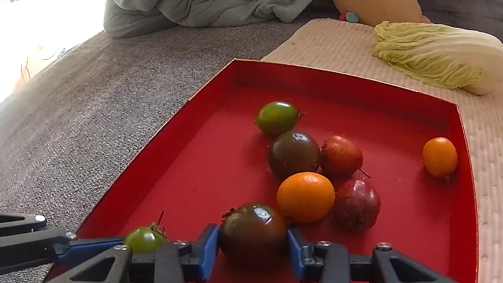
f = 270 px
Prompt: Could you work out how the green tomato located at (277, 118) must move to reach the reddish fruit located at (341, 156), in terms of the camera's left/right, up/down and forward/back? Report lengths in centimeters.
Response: right by 4.2 cm / down by 3.3 cm / back by 3.8 cm

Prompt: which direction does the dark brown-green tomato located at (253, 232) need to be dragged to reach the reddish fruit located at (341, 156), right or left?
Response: right

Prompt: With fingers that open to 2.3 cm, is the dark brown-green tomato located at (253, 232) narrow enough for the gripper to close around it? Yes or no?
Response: no

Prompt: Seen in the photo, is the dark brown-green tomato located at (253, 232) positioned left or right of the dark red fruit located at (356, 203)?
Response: left

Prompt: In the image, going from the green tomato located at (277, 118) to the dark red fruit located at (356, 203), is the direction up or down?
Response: down

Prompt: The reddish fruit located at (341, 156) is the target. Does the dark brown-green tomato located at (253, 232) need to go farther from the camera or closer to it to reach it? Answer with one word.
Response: farther

